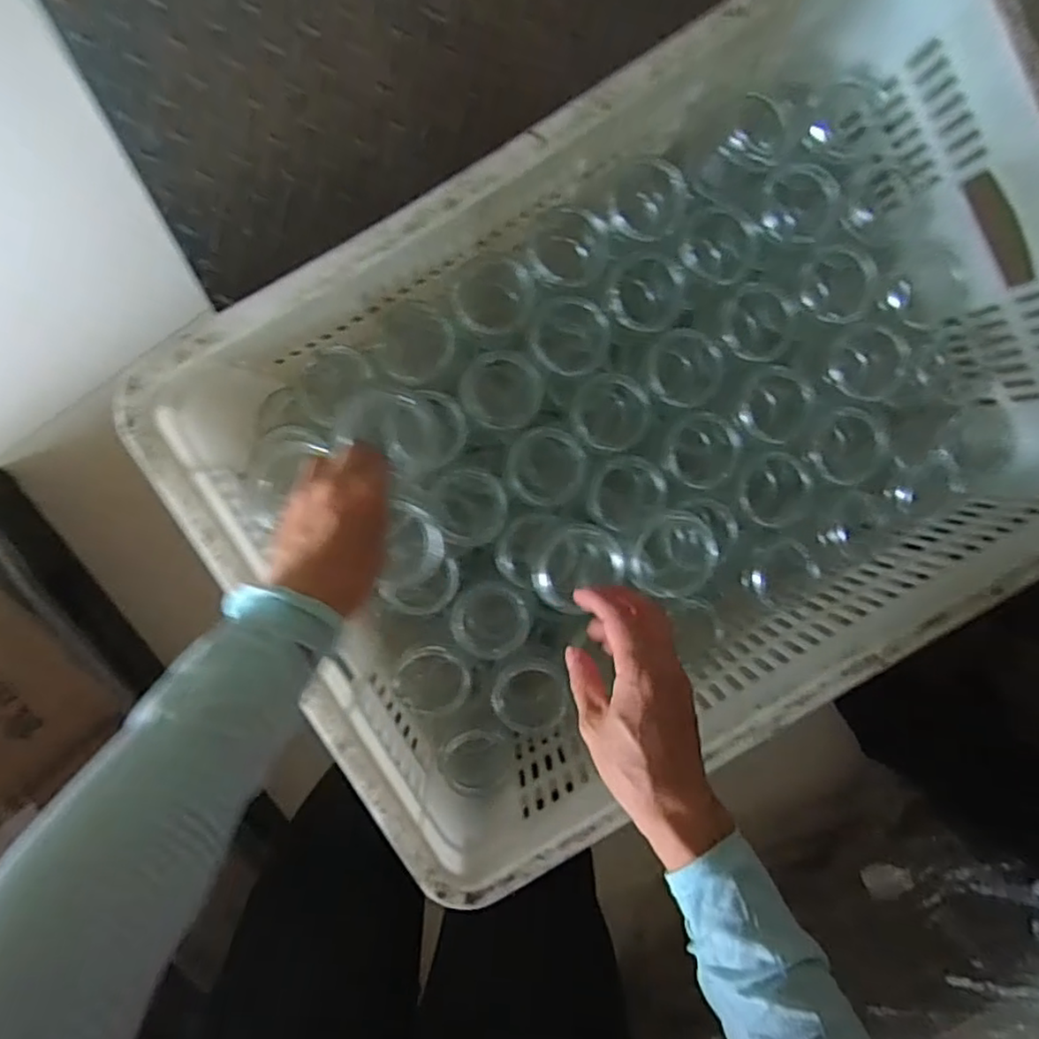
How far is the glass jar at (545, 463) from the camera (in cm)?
56.9
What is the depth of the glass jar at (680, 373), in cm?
55.4
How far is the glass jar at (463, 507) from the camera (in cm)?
55.6
